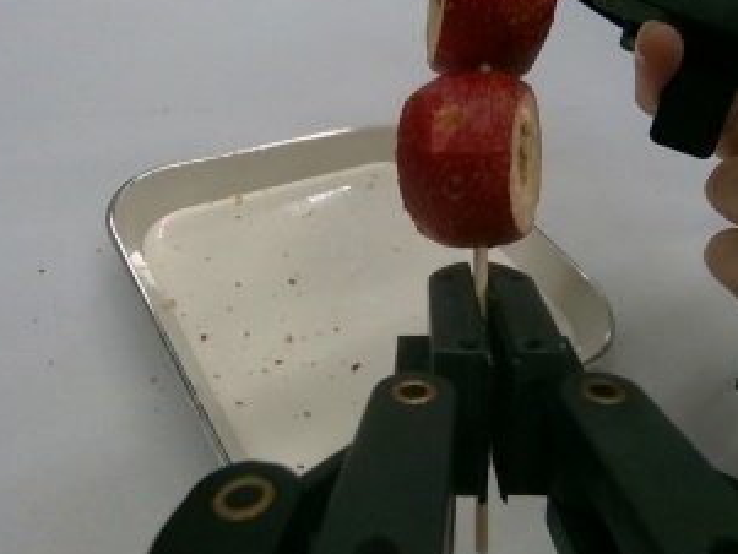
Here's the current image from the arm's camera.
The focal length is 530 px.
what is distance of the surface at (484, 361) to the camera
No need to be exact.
It's roughly 3 in from the lens.
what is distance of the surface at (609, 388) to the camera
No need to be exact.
It's roughly 3 in from the lens.
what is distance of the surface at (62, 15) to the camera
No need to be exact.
It's roughly 13 in from the lens.
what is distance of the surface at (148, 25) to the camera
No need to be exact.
It's roughly 13 in from the lens.
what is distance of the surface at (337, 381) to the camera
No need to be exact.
It's roughly 7 in from the lens.
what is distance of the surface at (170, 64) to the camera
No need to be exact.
It's roughly 12 in from the lens.
